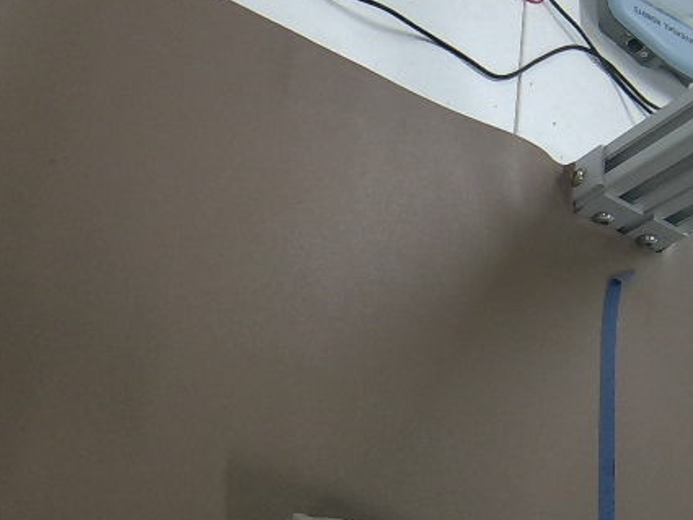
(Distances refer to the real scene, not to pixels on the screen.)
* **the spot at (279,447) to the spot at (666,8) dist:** 0.601 meters
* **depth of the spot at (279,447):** 0.287 meters
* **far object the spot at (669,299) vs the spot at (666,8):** the spot at (666,8)
